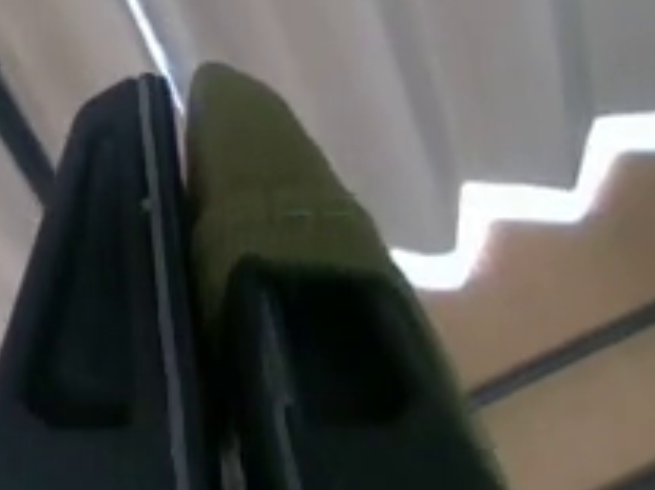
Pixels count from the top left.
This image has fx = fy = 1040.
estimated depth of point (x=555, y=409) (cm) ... 126.3
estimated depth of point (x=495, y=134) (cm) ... 112.8
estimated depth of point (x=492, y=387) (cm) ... 127.9
